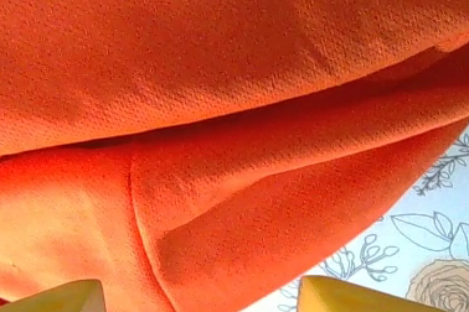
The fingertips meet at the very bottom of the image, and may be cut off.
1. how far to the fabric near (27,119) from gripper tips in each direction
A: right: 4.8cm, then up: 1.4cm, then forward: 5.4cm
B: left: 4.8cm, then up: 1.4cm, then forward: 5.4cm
B: left: 4.8cm, then up: 1.4cm, then forward: 5.4cm
